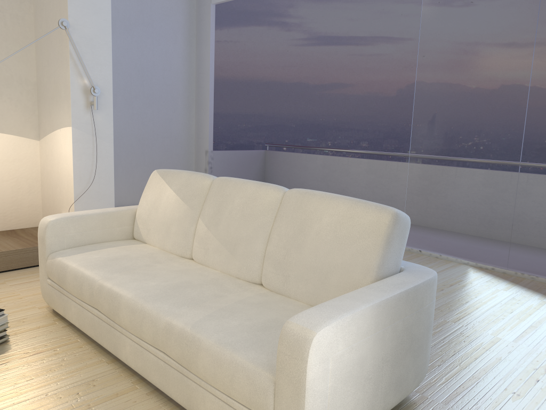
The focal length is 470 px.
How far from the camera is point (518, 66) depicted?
3.81m

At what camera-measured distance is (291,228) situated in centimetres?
221

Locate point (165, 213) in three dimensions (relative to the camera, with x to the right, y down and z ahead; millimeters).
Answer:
(-659, 51, 2901)

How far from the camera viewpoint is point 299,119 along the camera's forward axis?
32.3ft

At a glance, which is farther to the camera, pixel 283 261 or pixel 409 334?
pixel 283 261

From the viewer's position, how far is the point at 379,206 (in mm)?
1981

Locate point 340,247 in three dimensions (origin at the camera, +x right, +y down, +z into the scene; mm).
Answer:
(287, 180, 2009)

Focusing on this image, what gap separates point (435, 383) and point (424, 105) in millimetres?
2884

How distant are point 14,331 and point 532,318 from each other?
310cm

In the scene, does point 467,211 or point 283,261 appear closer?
point 283,261

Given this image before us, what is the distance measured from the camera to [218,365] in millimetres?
1671

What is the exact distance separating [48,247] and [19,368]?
2.64ft

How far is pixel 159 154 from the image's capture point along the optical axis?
21.3ft

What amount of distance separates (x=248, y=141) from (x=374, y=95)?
2.76 m

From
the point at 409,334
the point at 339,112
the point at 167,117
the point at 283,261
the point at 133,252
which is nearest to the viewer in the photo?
the point at 409,334

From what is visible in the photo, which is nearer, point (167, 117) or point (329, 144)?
point (167, 117)

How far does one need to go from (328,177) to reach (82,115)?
3688 millimetres

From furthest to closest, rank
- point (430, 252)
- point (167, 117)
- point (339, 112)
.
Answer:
point (339, 112)
point (167, 117)
point (430, 252)

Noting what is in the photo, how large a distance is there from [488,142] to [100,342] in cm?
339

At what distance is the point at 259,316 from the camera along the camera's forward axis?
6.30 ft

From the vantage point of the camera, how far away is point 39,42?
403 cm

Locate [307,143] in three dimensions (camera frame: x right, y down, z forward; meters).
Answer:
(0.72, -1.28, 9.91)

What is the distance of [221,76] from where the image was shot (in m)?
9.83
